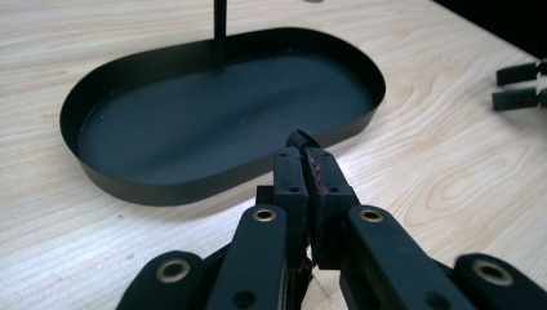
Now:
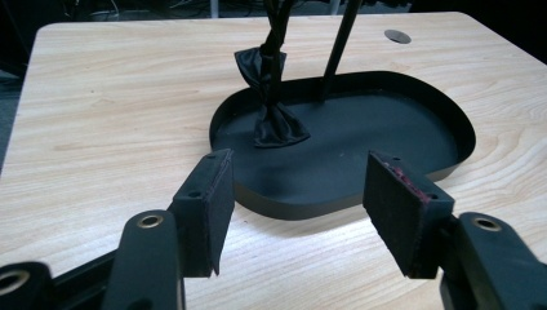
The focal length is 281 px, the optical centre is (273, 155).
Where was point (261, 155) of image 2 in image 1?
[144, 136]
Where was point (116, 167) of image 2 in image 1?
out of view
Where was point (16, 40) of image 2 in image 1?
out of view
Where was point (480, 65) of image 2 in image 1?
[394, 18]
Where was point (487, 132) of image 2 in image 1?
[401, 81]
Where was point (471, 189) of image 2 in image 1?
[388, 139]
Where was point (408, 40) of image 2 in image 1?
[320, 0]
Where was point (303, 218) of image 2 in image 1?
[195, 201]
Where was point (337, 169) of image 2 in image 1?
[238, 139]
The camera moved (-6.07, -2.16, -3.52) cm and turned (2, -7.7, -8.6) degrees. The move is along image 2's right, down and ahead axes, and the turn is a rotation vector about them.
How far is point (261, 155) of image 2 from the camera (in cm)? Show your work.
Match in image 1: (144, 136)
Lens distortion: small
Without the rotation = (144, 136) rotated by (-2, 7.7, 8.6) degrees = (191, 131)
Parallax in x = 191 - 261 = -70 px
Pixels from centre = 191 - 273 = -82 px
Depth = (focal length * move right - pixels from centre * move ahead) / parallax = (281 * (-6.07) - (-82) * (-3.52)) / (-70) = (-1705.67 - 288.64) / (-70) = -1994.31 / (-70) = 28.5 cm
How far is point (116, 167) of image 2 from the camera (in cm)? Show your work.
Match in image 1: out of view, so can't triangulate
Depth: about 25.3 cm
